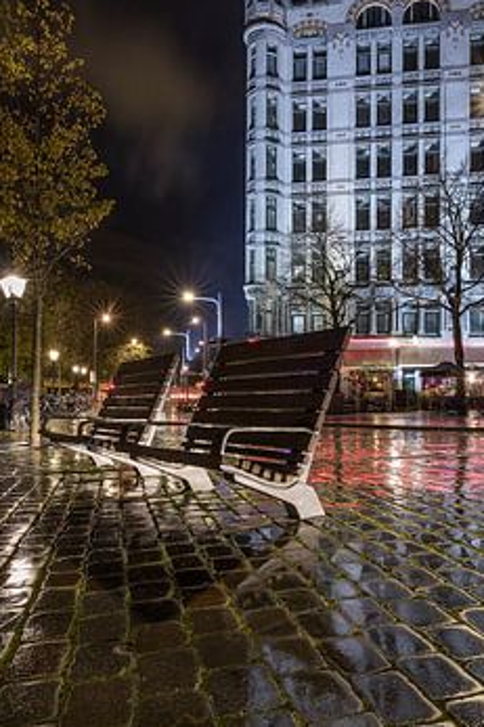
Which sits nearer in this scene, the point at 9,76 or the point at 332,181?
the point at 9,76

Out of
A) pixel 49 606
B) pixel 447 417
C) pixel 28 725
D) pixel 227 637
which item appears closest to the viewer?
pixel 28 725

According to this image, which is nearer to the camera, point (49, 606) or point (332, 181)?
point (49, 606)

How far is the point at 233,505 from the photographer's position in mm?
5312

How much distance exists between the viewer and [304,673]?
2.12 meters

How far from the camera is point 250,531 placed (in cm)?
433

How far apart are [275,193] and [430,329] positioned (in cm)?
1525

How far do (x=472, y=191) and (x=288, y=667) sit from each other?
143ft

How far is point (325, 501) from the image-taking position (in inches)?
216

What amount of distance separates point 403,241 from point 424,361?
27.1 feet

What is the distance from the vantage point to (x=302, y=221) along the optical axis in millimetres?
46585

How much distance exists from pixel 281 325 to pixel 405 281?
1113cm

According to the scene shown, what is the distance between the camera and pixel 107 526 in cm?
461

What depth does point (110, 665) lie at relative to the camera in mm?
2262

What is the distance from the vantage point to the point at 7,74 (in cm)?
1401

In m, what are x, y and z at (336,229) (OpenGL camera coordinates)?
(6.71, 9.35, -43.37)

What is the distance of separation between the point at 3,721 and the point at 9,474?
611cm

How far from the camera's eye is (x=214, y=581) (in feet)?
10.4

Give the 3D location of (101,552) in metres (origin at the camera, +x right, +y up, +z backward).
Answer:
(-0.85, -1.16, -3.87)

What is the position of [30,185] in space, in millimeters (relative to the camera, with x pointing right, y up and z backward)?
(-4579, 3885, -14410)

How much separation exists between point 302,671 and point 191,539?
2.06 meters

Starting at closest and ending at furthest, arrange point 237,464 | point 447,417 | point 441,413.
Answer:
point 237,464
point 447,417
point 441,413

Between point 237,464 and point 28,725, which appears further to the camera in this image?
point 237,464
